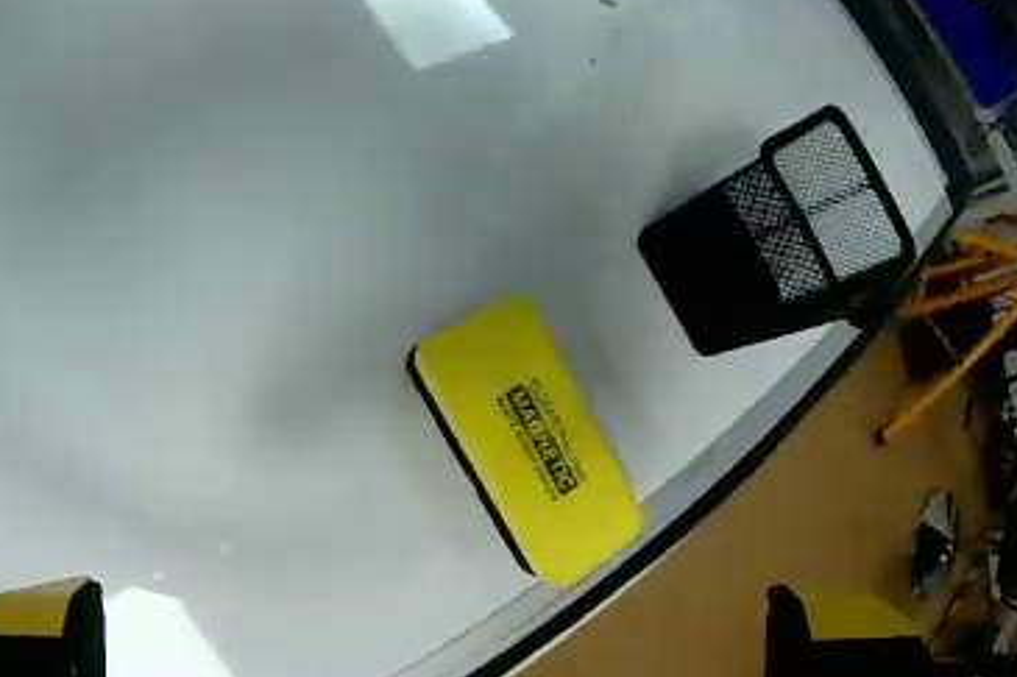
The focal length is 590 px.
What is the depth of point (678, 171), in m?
0.290
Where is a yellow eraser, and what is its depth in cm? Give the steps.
Pixel: (491, 374)
Edges: (473, 475), (588, 412)
Size in the image = √((588 - 473)² + (475 - 412)²) = 131 px
Physical size ≈ 5.1 cm
Distance = focal length · physical size / size in the image = 590 · 5.1 / 131 = 23.0 cm
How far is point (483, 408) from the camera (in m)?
0.213
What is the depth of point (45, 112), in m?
0.216
